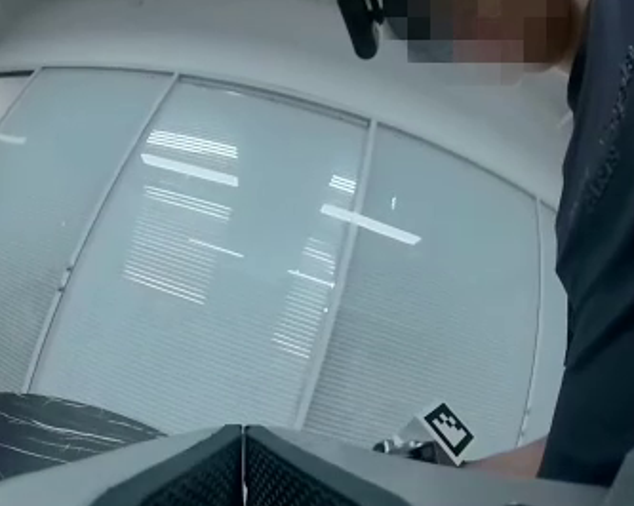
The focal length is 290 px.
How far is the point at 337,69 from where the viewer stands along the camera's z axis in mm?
1655

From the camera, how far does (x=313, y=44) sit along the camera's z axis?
1.706 m

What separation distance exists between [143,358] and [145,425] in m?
0.255

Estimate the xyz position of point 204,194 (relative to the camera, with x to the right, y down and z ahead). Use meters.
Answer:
(-0.476, -0.263, 1.178)

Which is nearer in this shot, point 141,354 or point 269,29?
point 141,354

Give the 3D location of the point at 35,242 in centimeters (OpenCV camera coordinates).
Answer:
(-124.8, -8.7, 90.7)

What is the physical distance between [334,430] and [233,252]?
804 mm

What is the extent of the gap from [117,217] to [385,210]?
1.206 meters

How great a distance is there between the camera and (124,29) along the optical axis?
148.1 centimetres

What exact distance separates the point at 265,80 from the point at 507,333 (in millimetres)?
1794

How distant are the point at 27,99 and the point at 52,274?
4.356 feet

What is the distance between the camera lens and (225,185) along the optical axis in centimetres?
121.8

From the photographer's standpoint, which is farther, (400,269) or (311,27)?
(311,27)

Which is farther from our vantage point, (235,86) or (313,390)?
(235,86)

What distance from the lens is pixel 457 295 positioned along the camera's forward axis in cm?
130.7

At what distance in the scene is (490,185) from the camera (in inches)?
63.63

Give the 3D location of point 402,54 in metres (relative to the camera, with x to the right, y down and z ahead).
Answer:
(0.650, -1.379, 1.878)

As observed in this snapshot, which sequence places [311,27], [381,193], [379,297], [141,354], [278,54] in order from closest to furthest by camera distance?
[141,354] → [379,297] → [381,193] → [278,54] → [311,27]

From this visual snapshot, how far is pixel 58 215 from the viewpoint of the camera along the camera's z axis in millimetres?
977

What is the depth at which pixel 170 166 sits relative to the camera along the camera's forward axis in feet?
3.901

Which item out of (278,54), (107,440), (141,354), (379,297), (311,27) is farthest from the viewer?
(311,27)

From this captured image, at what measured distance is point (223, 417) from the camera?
89.7 centimetres

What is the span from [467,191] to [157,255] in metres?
1.574
